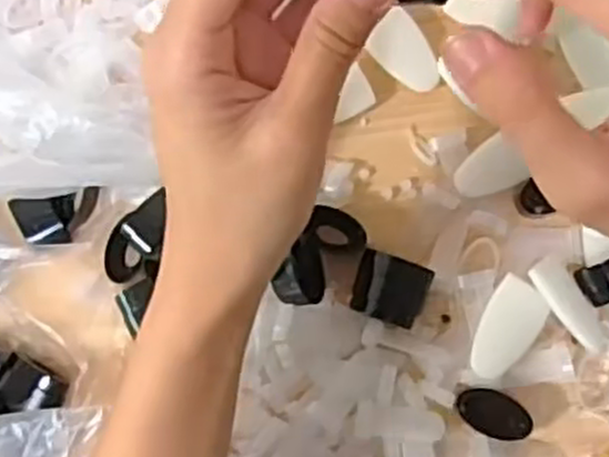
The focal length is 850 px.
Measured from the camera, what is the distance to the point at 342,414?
38.1cm

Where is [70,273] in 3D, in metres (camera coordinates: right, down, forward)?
(-0.109, 0.021, 0.396)

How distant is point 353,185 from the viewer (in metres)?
0.405

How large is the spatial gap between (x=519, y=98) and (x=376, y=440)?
197 mm

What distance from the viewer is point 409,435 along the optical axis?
0.378m

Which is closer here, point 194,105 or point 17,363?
point 194,105

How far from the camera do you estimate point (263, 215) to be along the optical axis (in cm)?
26.3

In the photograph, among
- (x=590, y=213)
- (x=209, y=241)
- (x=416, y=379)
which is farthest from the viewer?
(x=416, y=379)

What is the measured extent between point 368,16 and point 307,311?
180 mm

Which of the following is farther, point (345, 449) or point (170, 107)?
point (345, 449)

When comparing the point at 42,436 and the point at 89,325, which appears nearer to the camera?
the point at 42,436

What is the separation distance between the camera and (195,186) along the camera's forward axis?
26.4 centimetres

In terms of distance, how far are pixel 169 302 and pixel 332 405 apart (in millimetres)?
123

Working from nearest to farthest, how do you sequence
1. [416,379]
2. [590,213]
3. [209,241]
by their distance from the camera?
[590,213], [209,241], [416,379]

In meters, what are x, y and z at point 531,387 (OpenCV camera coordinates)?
(0.102, 0.072, 0.384)

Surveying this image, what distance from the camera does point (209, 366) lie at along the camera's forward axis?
11.68 inches

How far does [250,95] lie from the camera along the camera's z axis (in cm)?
25.6

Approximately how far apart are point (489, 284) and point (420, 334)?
0.125ft

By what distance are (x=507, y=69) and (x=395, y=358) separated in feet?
0.607

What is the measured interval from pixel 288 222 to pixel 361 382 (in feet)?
0.449

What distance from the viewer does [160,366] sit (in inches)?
11.49

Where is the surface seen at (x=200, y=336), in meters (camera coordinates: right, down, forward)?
(-0.035, 0.037, 0.290)

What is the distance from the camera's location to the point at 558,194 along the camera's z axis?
9.36 inches
